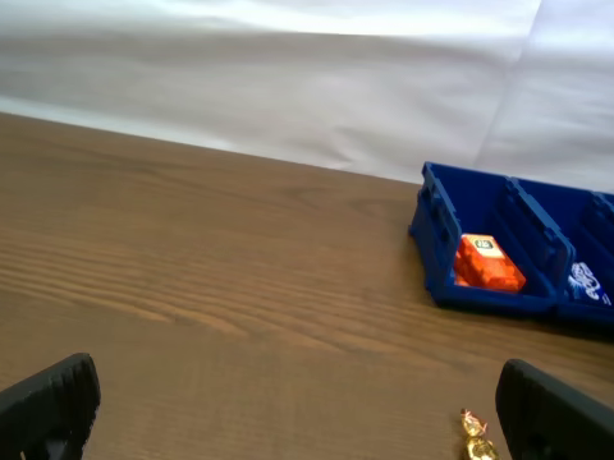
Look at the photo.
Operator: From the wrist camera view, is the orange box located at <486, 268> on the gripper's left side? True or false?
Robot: false
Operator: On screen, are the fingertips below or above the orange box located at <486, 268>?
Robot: The fingertips appear below the orange box located at <486, 268> in the picture.
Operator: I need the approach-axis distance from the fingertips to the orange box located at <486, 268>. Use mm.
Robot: Looking down the gripper's axis, the fingertips are behind the orange box located at <486, 268> by 256 mm.
